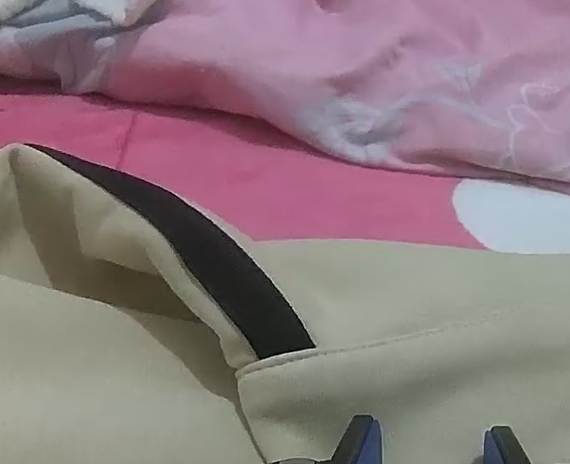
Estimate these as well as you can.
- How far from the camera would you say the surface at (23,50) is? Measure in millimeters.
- 335 mm, roughly.
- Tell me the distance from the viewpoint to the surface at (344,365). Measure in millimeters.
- 147 mm, roughly.
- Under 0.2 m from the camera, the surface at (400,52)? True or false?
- False.
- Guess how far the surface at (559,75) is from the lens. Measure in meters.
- Around 0.347 m.
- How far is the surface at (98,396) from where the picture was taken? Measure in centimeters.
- The surface at (98,396) sits about 14.4 cm away.
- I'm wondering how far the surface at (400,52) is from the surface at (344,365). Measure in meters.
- roughly 0.231 m
